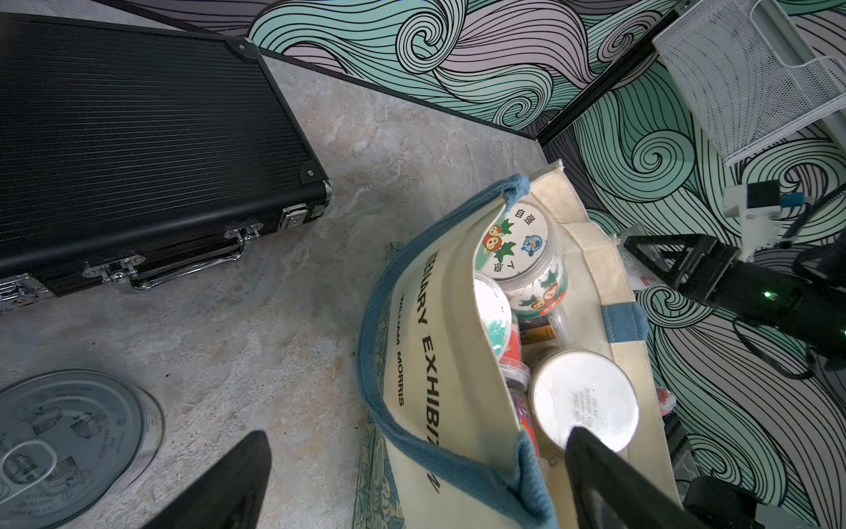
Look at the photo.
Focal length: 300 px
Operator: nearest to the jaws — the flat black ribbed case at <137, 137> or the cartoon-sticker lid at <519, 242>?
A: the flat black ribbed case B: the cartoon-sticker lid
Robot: B
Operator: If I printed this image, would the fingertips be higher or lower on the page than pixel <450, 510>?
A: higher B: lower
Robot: A
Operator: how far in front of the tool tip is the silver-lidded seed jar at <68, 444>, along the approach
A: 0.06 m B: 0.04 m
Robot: B
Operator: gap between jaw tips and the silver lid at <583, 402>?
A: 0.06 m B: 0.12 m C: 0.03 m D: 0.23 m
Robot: D
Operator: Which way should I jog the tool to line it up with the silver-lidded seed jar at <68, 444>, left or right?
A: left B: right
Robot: A
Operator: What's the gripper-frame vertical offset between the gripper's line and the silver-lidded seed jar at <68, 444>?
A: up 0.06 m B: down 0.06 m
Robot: B
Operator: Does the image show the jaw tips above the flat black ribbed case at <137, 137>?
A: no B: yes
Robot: A
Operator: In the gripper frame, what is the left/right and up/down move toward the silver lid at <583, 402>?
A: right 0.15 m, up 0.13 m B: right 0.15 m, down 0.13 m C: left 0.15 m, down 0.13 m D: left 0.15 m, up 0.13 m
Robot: B
